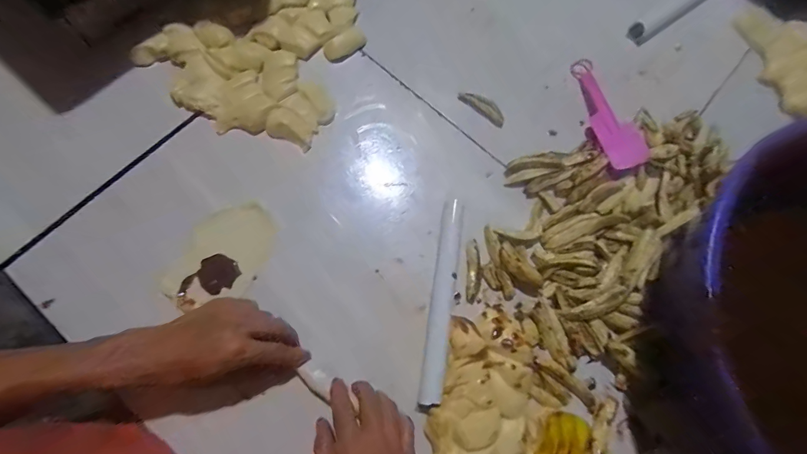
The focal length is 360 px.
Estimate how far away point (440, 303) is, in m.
0.420
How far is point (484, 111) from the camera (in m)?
0.499
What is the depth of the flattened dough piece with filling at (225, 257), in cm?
43.4
